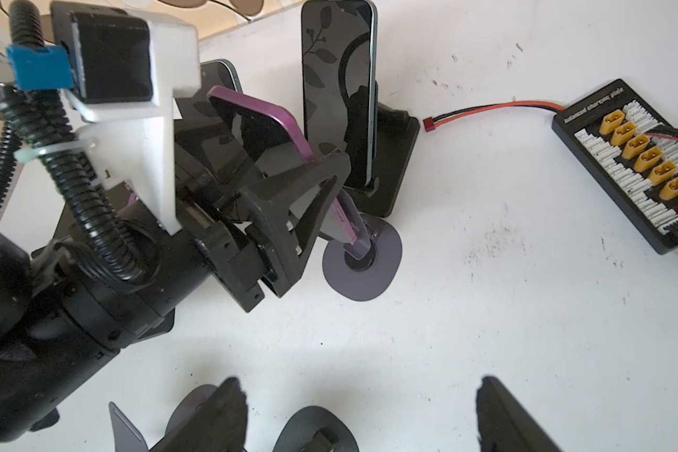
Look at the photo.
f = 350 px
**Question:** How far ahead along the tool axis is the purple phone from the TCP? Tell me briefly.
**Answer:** 146mm more.

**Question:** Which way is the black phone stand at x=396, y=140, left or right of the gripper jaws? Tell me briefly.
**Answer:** Going by the photo, right.

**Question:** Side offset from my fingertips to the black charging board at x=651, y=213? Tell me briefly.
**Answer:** It's 230mm to the right.

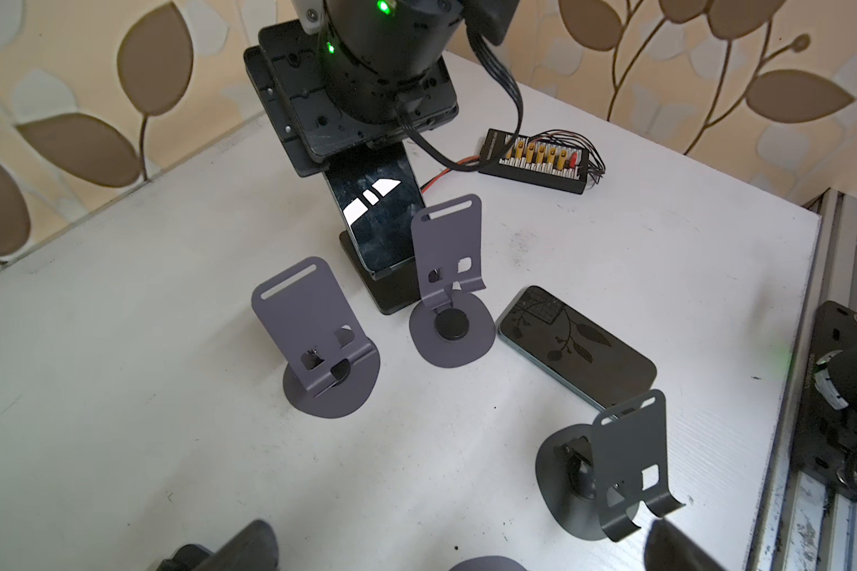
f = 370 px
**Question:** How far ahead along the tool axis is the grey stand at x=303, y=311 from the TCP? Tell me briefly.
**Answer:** 178mm more.

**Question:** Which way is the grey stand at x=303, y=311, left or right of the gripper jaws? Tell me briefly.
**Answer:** Going by the photo, left.

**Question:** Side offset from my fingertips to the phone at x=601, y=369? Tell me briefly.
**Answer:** It's 132mm to the right.

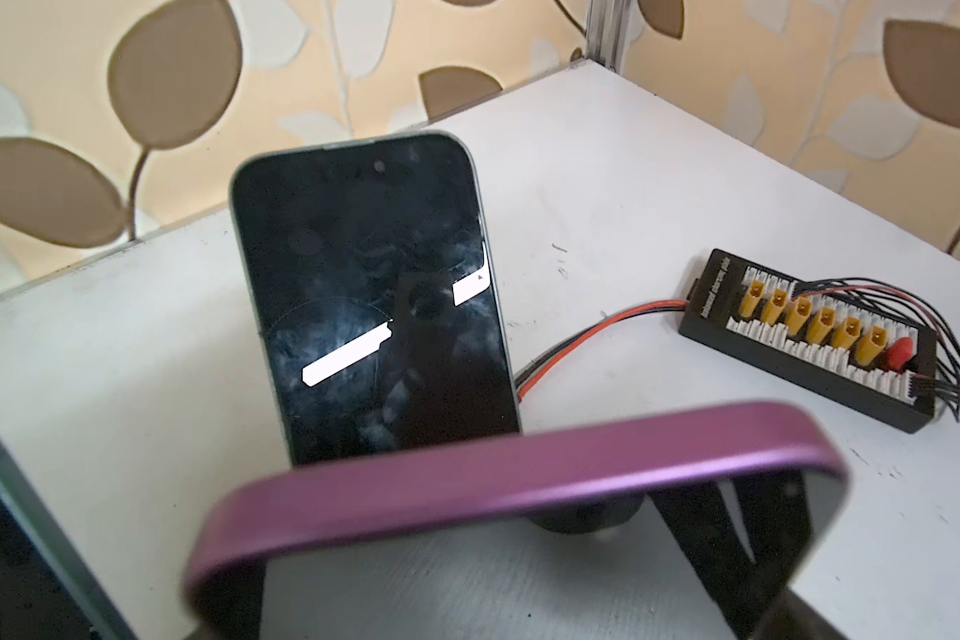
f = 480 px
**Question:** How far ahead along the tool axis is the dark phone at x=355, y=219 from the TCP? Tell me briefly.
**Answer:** 77mm more.

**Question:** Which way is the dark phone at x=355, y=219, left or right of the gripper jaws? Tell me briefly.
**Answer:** Going by the photo, left.

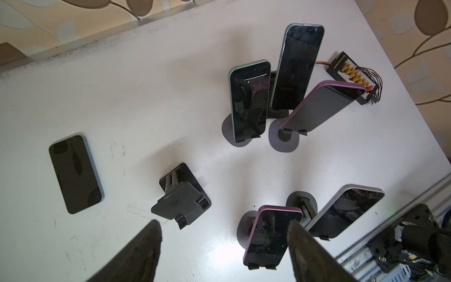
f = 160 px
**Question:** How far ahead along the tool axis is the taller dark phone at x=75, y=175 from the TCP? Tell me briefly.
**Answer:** 206mm more.

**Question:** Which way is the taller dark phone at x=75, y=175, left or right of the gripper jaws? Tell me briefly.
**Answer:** Going by the photo, left.

